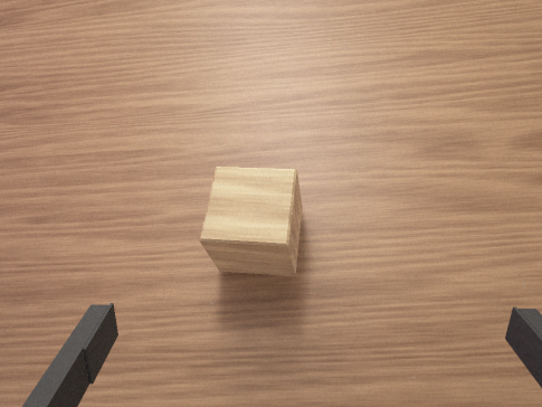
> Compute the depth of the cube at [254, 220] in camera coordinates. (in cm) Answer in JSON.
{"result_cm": 18.1}
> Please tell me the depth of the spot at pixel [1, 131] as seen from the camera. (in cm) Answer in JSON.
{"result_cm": 27.9}
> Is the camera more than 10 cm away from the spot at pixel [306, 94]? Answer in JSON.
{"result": true}
